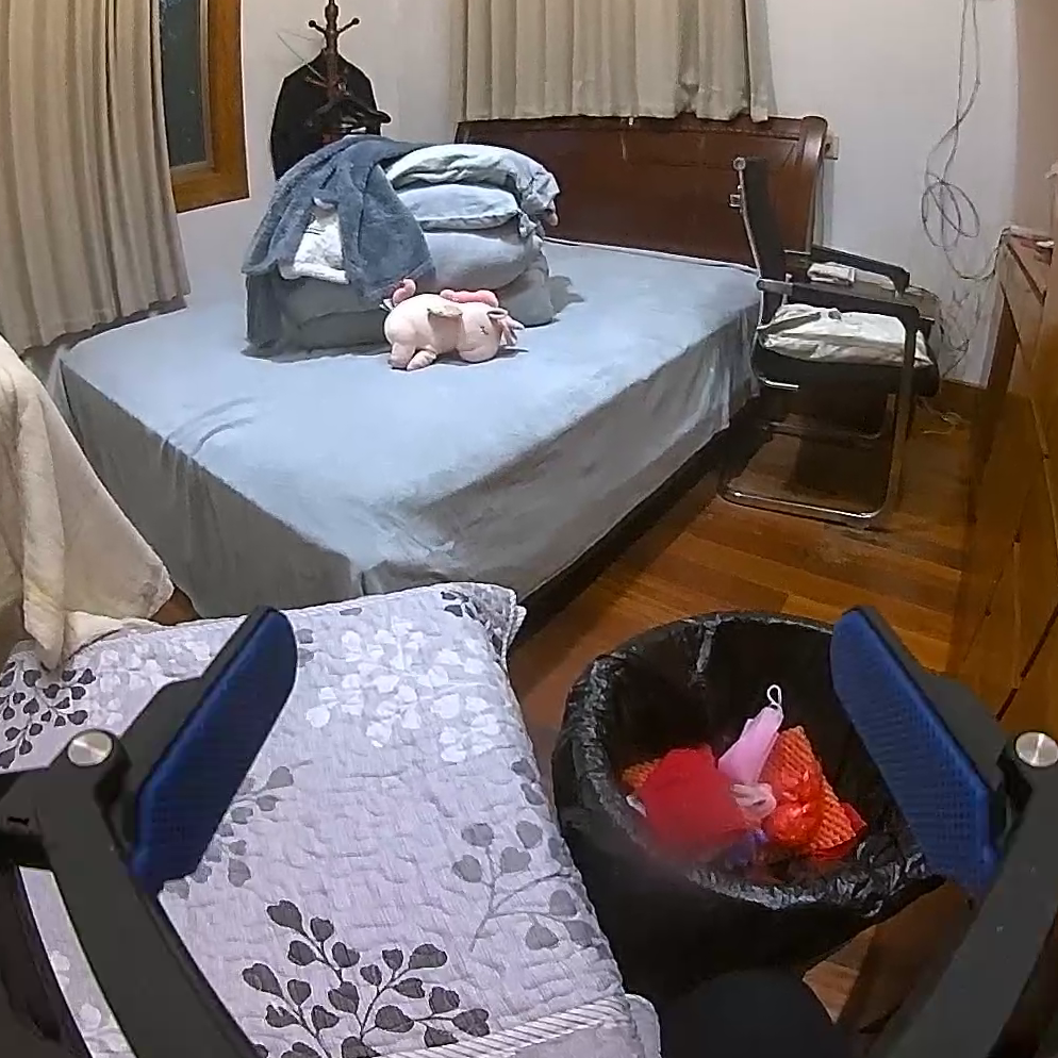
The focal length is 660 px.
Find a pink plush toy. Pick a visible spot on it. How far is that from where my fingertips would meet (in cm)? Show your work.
Where the fingertips would meet: pixel (570, 614), depth ≈ 12.9 cm
Pink plush toy: pixel (428, 323), depth ≈ 142.9 cm
Ahead = object depth − fingertip depth = 142.9 − 12.9 = 130.0 cm
Right of the fingertips ≈ -30.7 cm
Down from the fingertips ≈ -28.5 cm
Distance = √(ahead² + right² + down²) = √(130.0² + (-30.7)² + (-28.5)²) = 136.6 cm
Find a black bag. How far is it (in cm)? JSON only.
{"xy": [688, 683], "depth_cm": 57.4}
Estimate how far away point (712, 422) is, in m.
1.759
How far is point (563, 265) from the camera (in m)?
2.307
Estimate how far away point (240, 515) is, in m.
1.042
